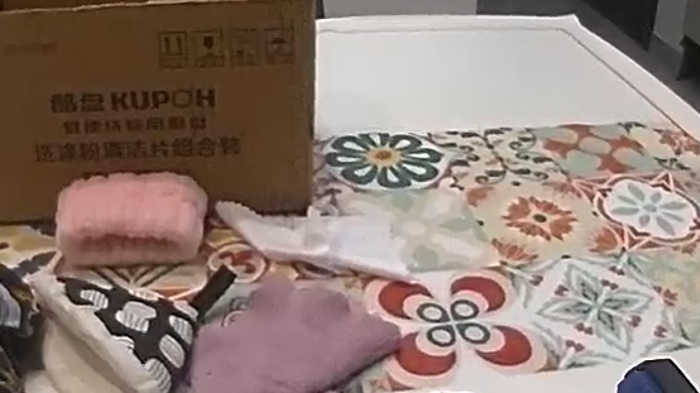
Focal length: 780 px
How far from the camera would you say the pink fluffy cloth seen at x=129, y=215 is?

Roughly 46.1cm from the viewpoint.

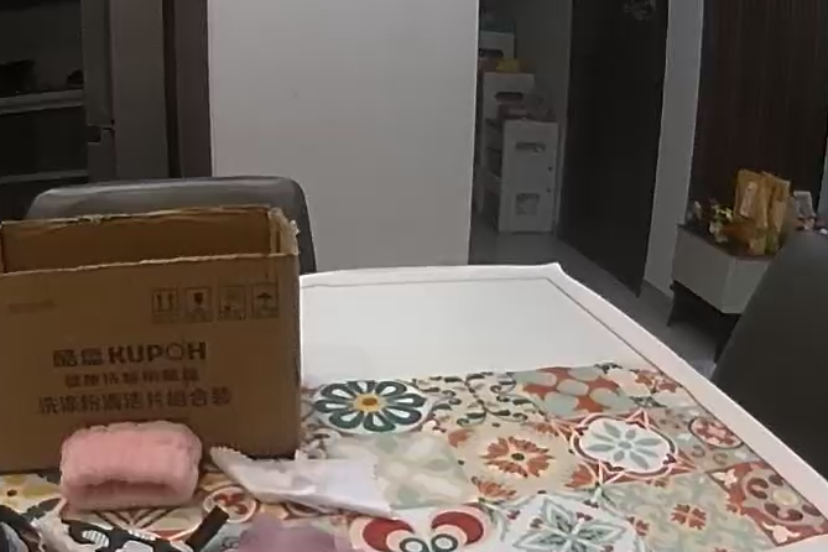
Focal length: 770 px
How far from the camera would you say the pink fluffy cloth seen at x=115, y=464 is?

Roughly 47.4cm from the viewpoint.

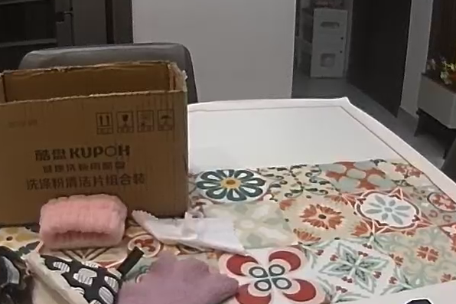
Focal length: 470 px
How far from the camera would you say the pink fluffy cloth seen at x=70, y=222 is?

Roughly 47.4cm from the viewpoint.

